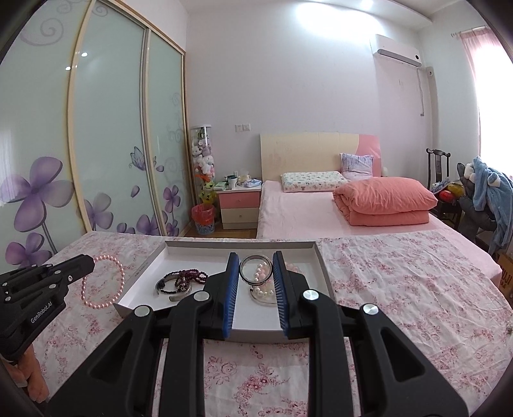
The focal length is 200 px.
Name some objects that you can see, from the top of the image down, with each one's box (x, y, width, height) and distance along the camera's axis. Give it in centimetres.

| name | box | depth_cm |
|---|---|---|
| white patterned pillow | [340, 153, 33, 28] | 198.7 |
| white patterned pillow | [281, 171, 66, 21] | 181.0 |
| pink folded quilt | [333, 177, 104, 38] | 103.3 |
| pink nightstand | [217, 185, 44, 45] | 208.9 |
| pink folded quilt | [334, 195, 95, 31] | 112.7 |
| red trash bin | [191, 203, 24, 32] | 203.3 |
| white rectangular tray | [114, 241, 220, 102] | 24.0 |

